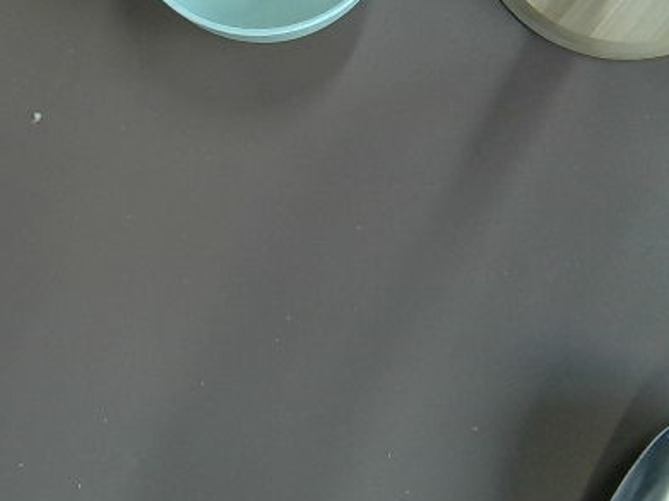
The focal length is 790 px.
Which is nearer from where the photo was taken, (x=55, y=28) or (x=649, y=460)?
(x=649, y=460)

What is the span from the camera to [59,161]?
1.359 ft

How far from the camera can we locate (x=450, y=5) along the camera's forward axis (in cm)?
41.7

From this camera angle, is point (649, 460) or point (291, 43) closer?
point (649, 460)

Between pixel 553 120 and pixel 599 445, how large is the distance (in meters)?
0.161

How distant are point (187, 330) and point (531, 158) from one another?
196 millimetres

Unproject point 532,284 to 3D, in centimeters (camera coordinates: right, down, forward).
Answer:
(9.8, 1.7, 40.3)

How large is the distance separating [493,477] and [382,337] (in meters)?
0.085

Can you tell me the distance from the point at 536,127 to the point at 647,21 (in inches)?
2.94

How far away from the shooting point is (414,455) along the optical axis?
0.396 m

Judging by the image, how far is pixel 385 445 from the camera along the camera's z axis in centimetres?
39.7

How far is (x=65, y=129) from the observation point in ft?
1.364

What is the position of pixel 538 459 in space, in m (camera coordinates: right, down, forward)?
(0.097, 0.100, 0.395)

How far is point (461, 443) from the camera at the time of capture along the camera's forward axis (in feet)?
1.300

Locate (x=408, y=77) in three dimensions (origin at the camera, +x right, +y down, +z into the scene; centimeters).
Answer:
(3.8, -9.1, 41.4)

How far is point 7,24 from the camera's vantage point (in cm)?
42.2

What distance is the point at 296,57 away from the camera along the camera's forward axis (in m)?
0.417

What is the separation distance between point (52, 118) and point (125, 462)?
186 millimetres

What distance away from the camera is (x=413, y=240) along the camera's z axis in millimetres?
406

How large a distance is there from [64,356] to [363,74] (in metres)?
0.215
